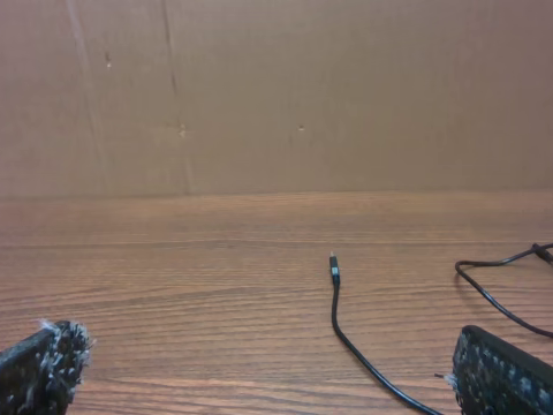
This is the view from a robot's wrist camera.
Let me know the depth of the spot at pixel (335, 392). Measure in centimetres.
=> About 28.8 cm
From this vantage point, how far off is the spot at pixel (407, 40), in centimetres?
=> About 52.9 cm
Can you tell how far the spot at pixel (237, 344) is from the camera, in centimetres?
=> About 33.7 cm
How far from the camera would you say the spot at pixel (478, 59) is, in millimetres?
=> About 534 mm
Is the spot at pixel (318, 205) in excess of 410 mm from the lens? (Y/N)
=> Y
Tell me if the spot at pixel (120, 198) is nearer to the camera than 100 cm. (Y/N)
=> Y
